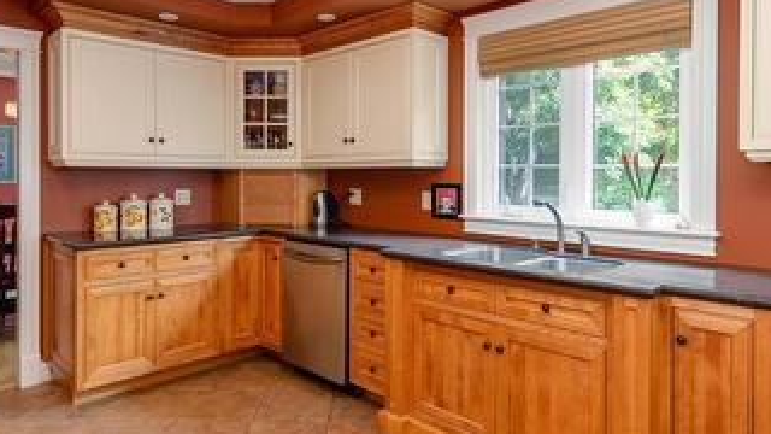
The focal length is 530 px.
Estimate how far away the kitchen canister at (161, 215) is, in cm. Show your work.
Endpoints: (161, 191), (161, 237)
Real size ≈ 32.5 cm
Apparent size = 237 - 191 = 46 px
Depth = focal length × real size / apparent size = 530 × 32.5 / 46 = 374.5 cm
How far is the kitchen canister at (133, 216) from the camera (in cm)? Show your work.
Endpoints: (133, 193), (133, 239)
Real size ≈ 31.3 cm
Apparent size = 239 - 193 = 46 px
Depth = focal length × real size / apparent size = 530 × 31.3 / 46 = 360.6 cm
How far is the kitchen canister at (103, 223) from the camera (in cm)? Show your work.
Endpoints: (105, 199), (105, 241)
Real size ≈ 27.1 cm
Apparent size = 241 - 199 = 42 px
Depth = focal length × real size / apparent size = 530 × 27.1 / 42 = 342.0 cm
